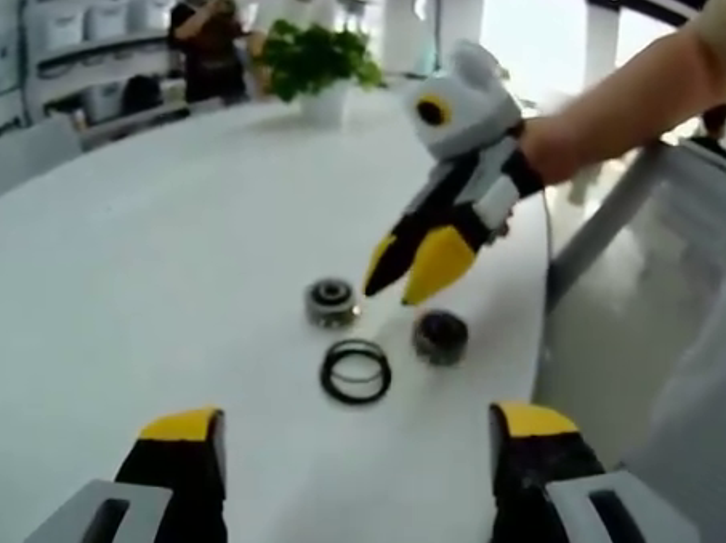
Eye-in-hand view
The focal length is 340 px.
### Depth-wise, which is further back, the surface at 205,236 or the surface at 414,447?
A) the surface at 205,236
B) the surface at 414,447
A)

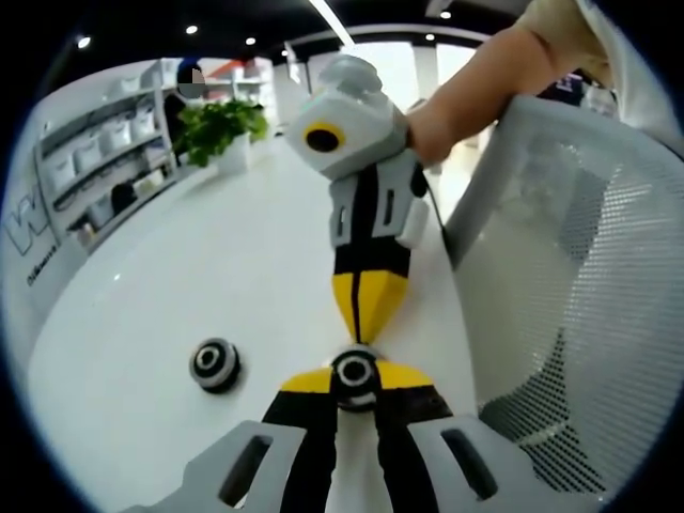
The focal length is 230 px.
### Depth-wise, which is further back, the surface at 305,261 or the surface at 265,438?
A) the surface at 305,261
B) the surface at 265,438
A)

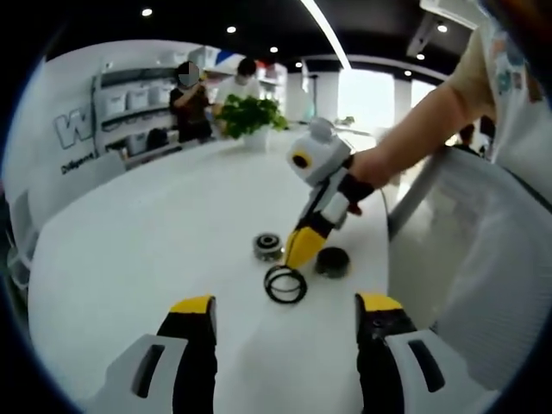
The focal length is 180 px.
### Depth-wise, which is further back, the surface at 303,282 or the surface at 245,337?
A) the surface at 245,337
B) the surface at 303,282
B)

